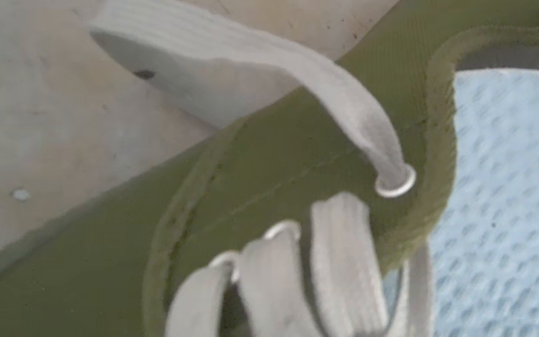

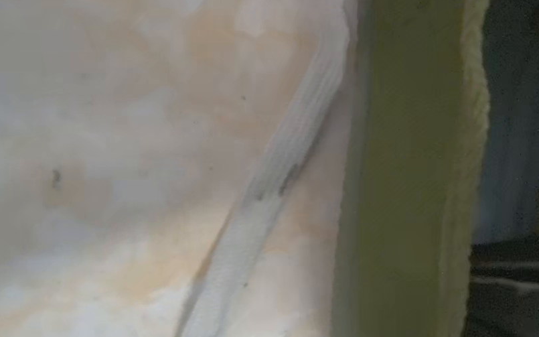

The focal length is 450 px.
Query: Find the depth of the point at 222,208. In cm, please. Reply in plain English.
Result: The point at 222,208 sits about 14.0 centimetres away.
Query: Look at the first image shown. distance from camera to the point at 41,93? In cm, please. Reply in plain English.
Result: Estimated at 15.7 centimetres.
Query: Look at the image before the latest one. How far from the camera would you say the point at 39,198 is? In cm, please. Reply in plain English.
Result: I'd say 16.2 centimetres.
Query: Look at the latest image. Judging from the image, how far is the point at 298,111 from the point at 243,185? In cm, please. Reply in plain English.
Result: I get 2.5 centimetres.
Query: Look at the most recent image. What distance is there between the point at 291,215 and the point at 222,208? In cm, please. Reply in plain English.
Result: About 2.0 centimetres apart.
